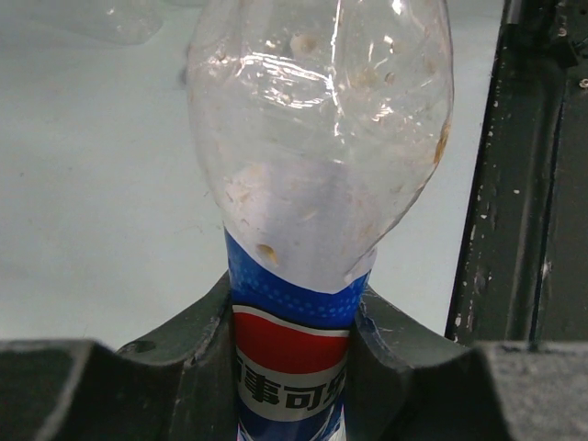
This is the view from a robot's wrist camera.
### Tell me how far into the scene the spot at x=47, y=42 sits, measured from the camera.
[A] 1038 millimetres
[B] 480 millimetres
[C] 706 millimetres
B

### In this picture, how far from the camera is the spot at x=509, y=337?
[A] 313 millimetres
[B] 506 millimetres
A

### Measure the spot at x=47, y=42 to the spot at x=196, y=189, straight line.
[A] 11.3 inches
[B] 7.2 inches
A

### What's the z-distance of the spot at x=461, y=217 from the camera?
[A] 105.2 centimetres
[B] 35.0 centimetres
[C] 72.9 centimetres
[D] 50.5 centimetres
B

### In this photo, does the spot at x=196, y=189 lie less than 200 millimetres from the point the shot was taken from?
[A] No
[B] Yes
A

